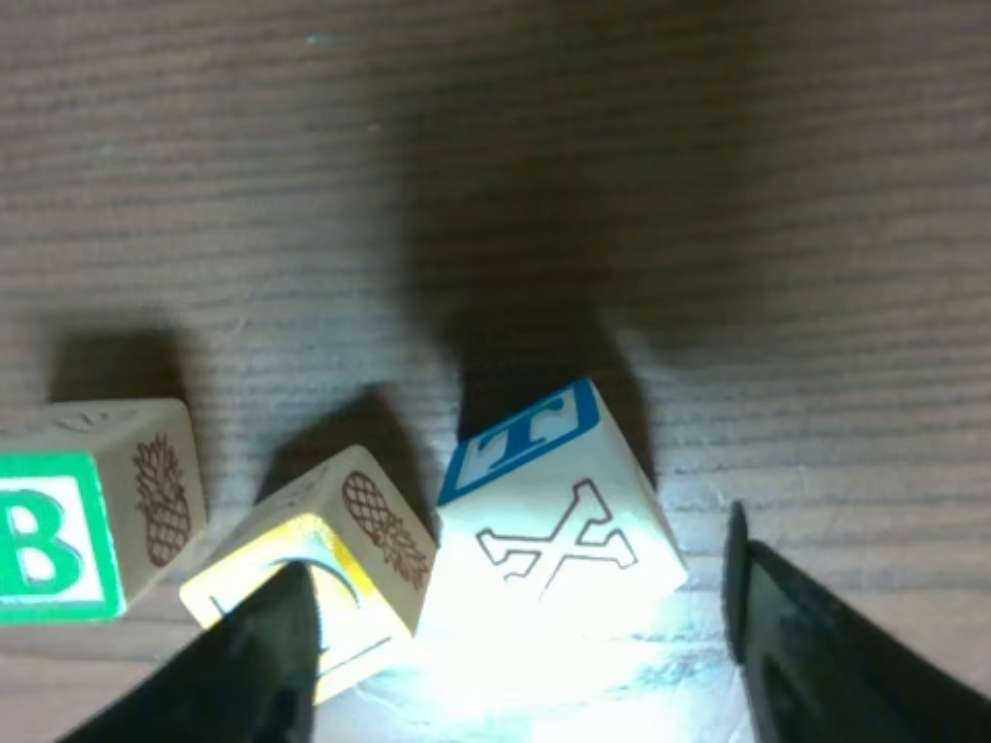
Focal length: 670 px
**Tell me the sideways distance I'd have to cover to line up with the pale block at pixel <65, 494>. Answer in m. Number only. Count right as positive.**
-0.071

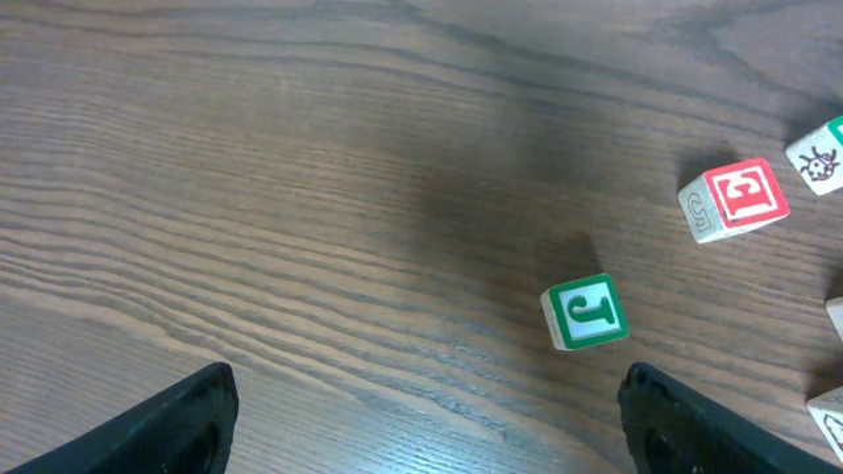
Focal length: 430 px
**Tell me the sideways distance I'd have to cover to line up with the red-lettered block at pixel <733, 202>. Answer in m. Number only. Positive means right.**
0.146

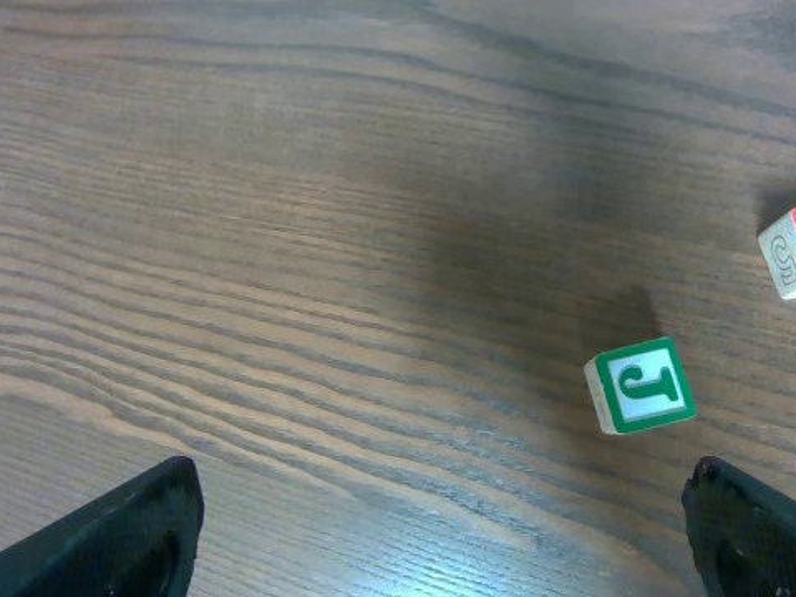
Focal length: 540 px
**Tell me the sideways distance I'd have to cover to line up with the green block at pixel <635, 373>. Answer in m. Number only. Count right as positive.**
0.073

